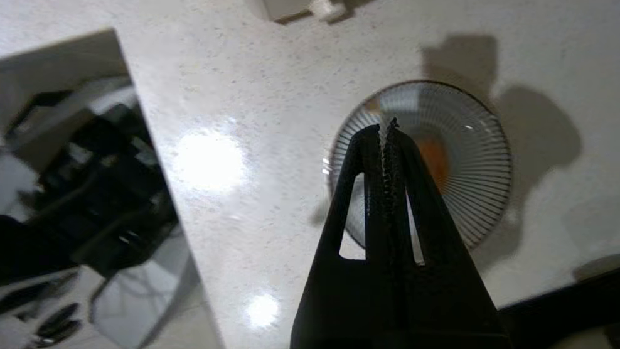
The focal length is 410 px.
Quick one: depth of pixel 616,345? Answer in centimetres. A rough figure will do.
roughly 32 centimetres

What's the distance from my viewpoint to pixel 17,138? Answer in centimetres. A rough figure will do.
roughly 100 centimetres

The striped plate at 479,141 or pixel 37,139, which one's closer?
the striped plate at 479,141

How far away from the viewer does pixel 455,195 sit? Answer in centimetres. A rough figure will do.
roughly 41 centimetres

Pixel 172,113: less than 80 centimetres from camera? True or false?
true

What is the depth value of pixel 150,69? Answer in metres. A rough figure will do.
roughly 0.40 metres

